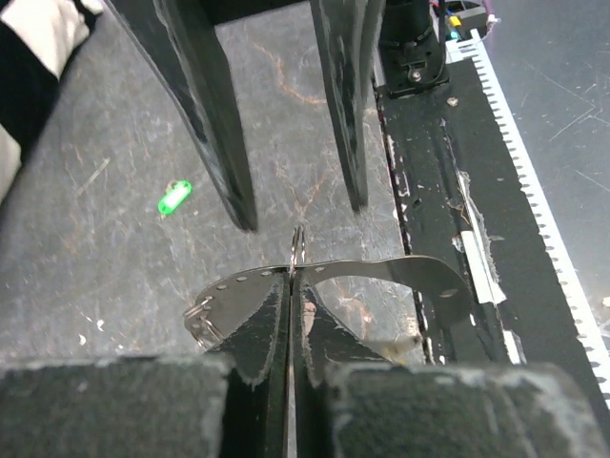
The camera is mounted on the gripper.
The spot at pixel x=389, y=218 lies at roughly 41.0 centimeters from the camera.
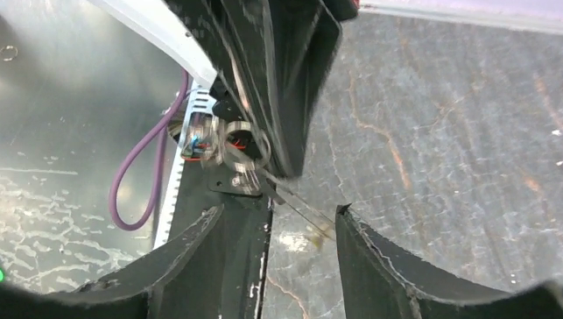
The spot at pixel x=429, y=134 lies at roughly 51.1 centimeters from the camera.
